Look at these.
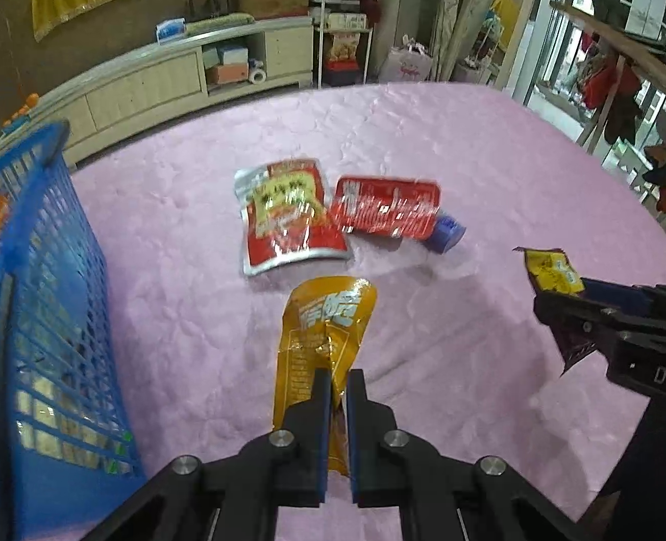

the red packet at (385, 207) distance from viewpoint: 24.9 centimetres
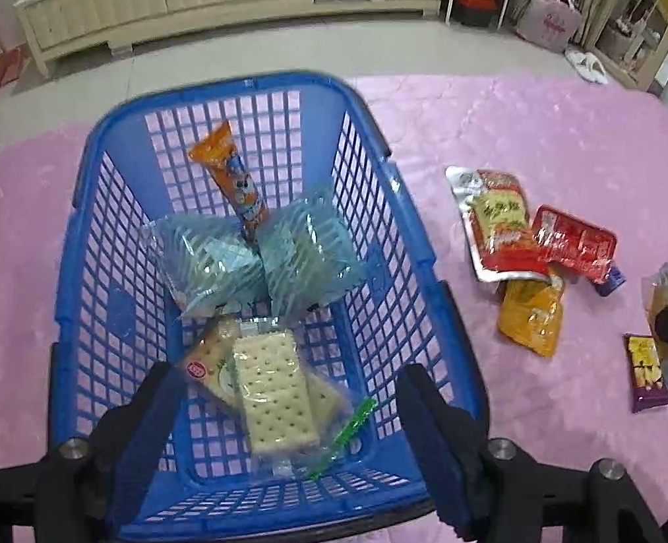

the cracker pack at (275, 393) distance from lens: 23.9 centimetres
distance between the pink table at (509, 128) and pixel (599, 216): 15.2 centimetres
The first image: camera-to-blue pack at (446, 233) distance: 23.4 centimetres
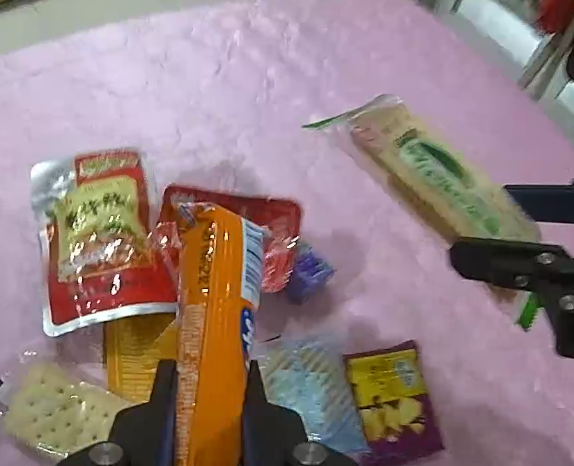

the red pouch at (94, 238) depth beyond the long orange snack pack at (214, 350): 13.1 centimetres
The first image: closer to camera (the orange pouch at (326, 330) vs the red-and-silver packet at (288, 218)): The orange pouch
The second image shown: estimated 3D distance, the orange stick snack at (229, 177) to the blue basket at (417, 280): 16.3 centimetres
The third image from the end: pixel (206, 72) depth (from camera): 124.3 centimetres
